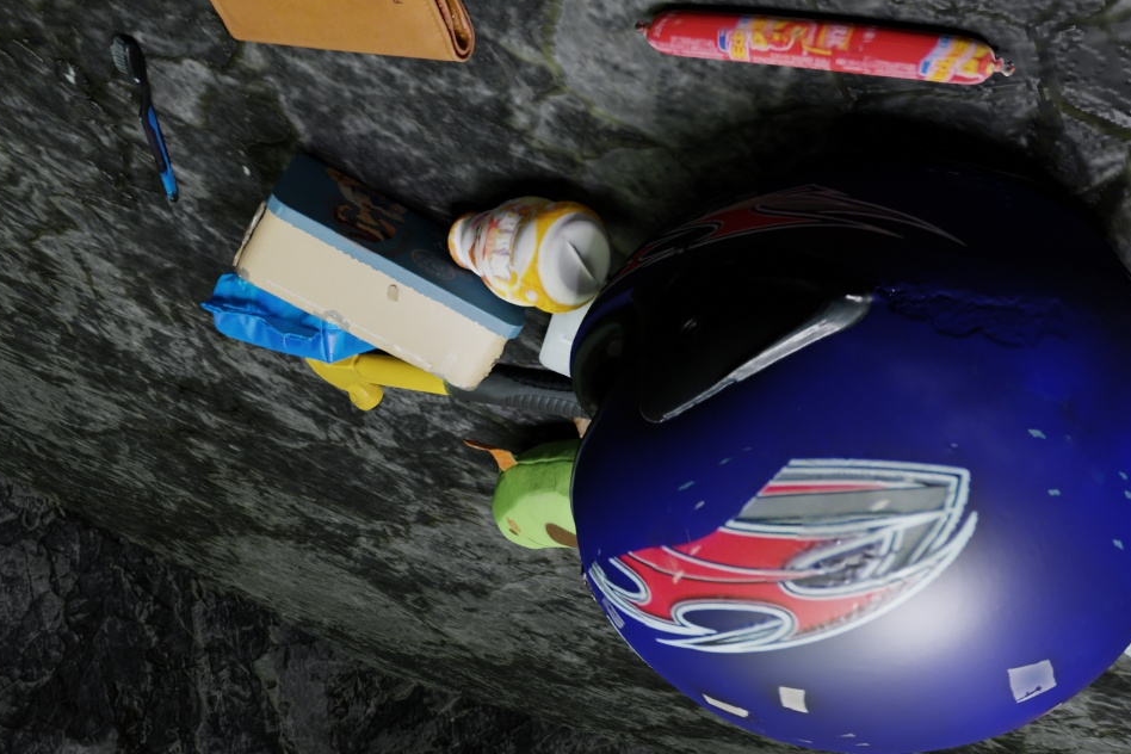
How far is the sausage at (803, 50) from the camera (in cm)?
44.6
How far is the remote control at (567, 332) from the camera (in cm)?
74.7
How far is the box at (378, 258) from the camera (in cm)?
68.1
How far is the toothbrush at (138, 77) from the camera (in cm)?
71.5
